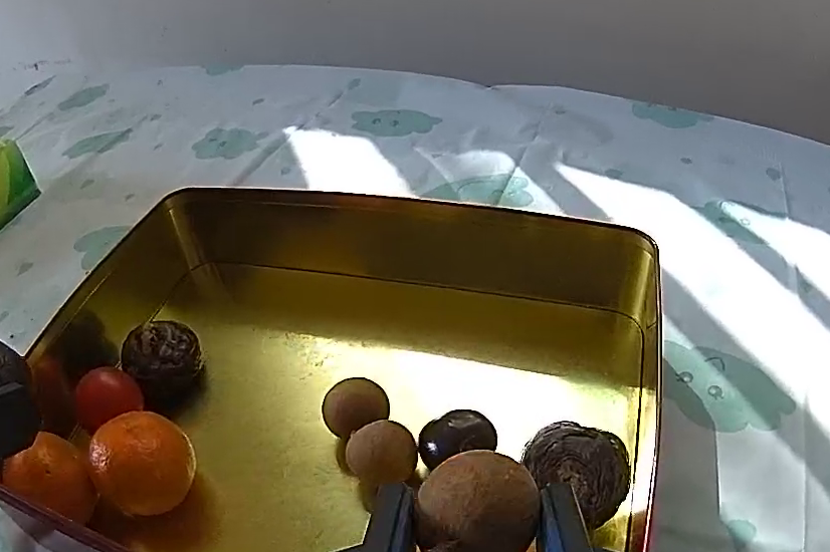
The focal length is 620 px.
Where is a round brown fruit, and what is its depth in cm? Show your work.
Pixel: (480, 498)
Endpoints: (416, 514), (538, 514)
Apparent size = 538 - 416 = 122 px
Real size ≈ 2.2 cm
Depth = focal length * real size / apparent size = 620 * 2.2 / 122 = 11.2 cm
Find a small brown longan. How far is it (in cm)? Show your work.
Pixel: (380, 453)
Endpoints: (344, 458), (415, 446)
Apparent size = sqrt((415 - 344)^2 + (458 - 446)^2) = 72 px
Real size ≈ 2.5 cm
Depth = focal length * real size / apparent size = 620 * 2.5 / 72 = 21.5 cm
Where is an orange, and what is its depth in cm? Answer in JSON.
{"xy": [140, 458], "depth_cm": 19.1}
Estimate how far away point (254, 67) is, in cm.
51.1
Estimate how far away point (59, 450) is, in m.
0.188
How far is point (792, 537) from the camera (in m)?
0.197
